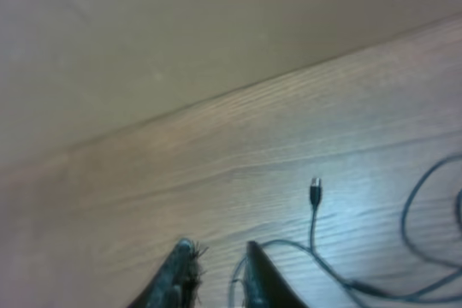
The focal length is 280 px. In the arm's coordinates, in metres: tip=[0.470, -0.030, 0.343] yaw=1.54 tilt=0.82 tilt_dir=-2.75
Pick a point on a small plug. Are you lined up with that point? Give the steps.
Small plug: pixel (316, 188)
Spot straight below the gripper: (324, 243)
Offset right in the image ≈ -0.005 m
Offset up in the image ≈ 0.080 m
Image right, in the arm's axes = (cos(yaw), sin(yaw)) = (cos(1.54), sin(1.54)) = (0.031, 1.000)
Image up, in the arm's axes = (-sin(yaw), cos(yaw)) = (-1.000, 0.031)
Move = offset right × image right + offset up × image up = -0.005 × (0.031, 1.000) + 0.080 × (-1.000, 0.031) = (-0.080, -0.003) m
Goal = tip + move = (0.470, -0.030) + (-0.080, -0.003) = (0.390, -0.033) m
Length of the move = √((-0.080)² + (-0.003)²) = 0.080 m
Lined up (within 0.02 m)? 0.080 ≥ 0.02, so no
